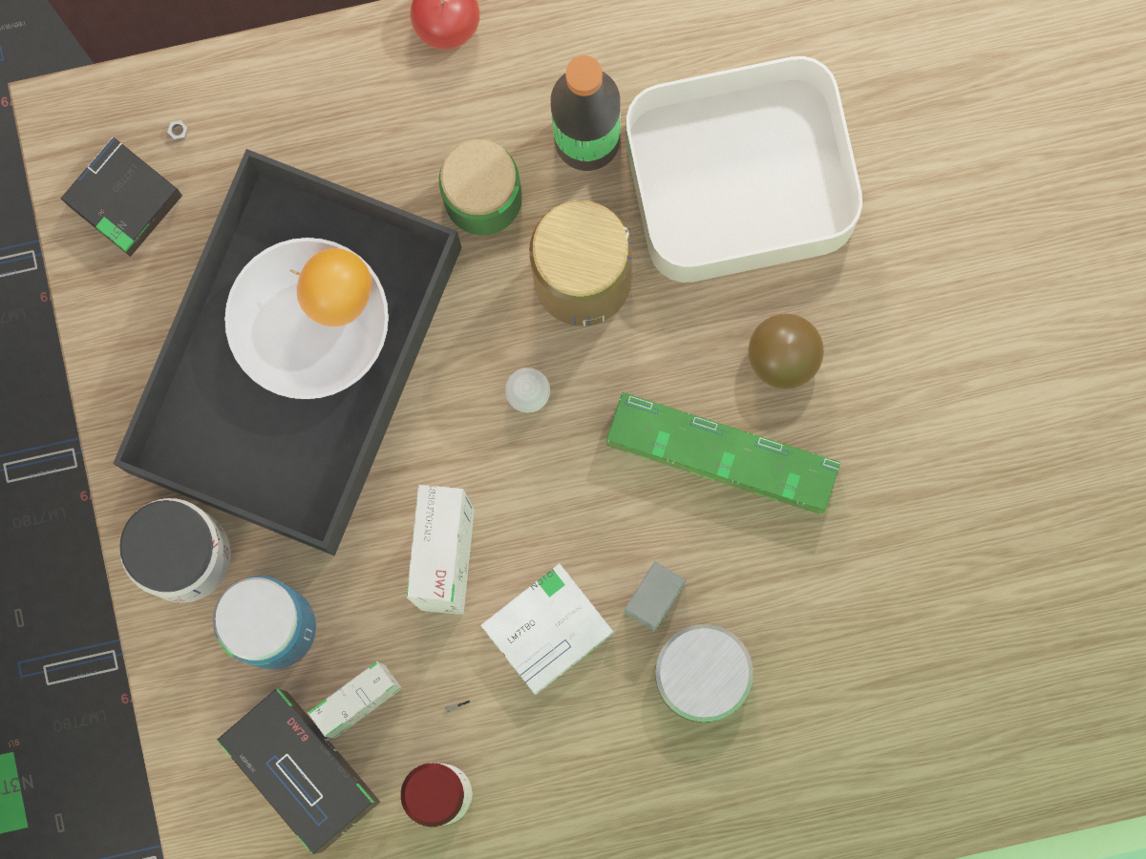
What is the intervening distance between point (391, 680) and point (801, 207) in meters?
0.564

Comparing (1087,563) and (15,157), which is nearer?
(1087,563)

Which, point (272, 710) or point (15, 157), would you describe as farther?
point (15, 157)

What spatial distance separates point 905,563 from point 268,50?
29.12 inches

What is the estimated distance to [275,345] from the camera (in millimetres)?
2457

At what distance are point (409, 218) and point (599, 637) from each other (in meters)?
0.402

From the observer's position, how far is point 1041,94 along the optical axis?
248.2 centimetres

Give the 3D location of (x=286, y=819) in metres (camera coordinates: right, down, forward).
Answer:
(-0.243, 0.331, 2.331)

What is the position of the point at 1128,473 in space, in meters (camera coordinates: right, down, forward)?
(0.493, 0.039, 2.436)

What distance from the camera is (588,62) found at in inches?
88.79

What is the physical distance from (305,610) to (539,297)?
0.349 meters

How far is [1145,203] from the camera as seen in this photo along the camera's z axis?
2.467m

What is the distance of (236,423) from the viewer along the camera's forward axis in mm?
2452

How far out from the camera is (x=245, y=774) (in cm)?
233.7

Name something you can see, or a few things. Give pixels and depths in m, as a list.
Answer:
- bowl (292,337): 2.458 m
- can (704,673): 2.385 m

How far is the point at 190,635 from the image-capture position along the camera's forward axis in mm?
2432

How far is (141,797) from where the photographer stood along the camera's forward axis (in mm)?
3170
